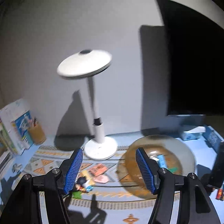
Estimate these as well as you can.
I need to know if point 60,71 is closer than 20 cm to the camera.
No
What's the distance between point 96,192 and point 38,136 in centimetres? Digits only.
48.3
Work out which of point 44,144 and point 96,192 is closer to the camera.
point 96,192
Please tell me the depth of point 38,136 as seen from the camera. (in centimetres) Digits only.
52.4
